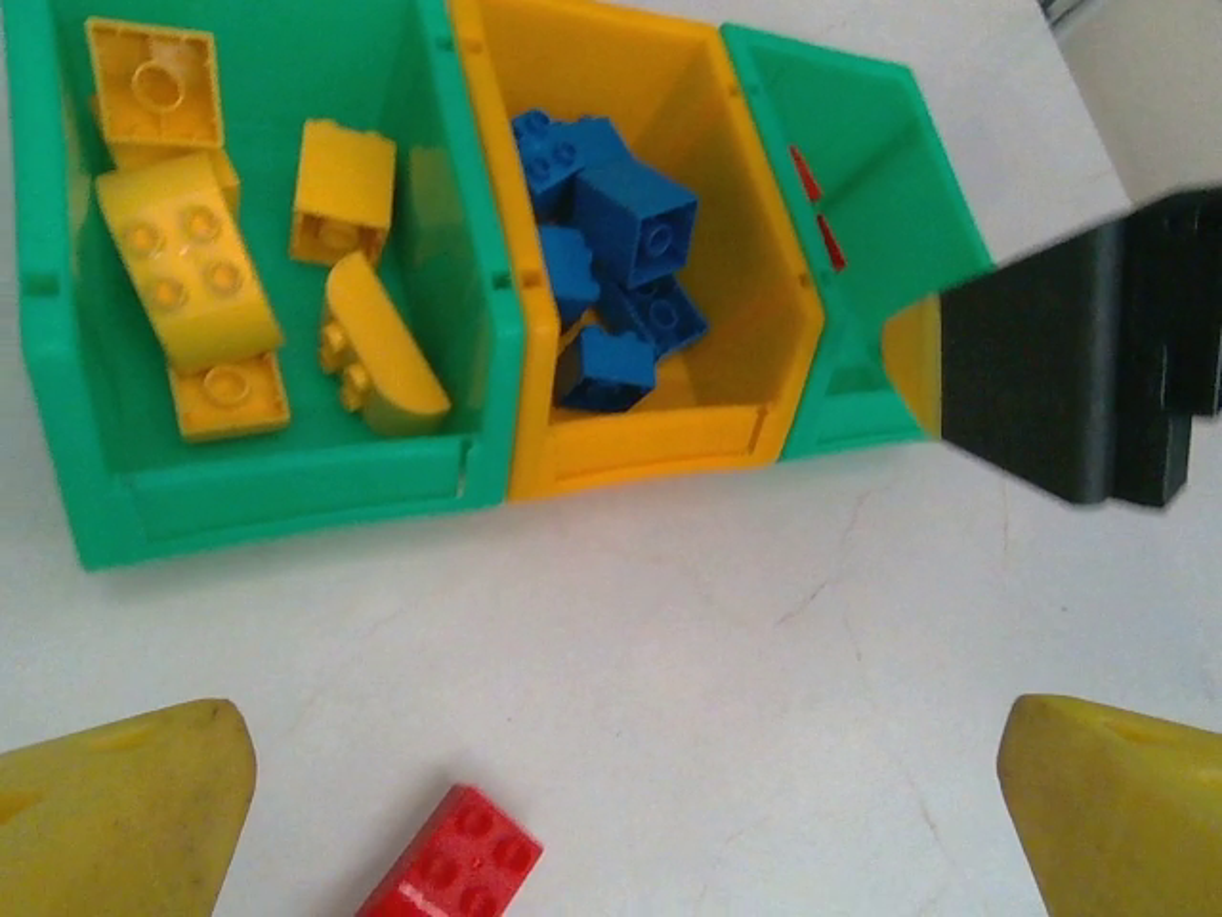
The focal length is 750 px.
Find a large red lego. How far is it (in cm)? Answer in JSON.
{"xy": [464, 868], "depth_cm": 22.1}
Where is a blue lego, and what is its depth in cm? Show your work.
Pixel: (634, 214)
Edges: (634, 161), (634, 287)
Span in pixels = 287 - 161 = 126 px
Actual span: about 5.1 cm
Depth = focal length * actual span / span in pixels = 750 * 5.1 / 126 = 30.4 cm
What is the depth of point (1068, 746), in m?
0.079
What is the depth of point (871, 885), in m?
0.302
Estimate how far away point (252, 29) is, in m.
0.248
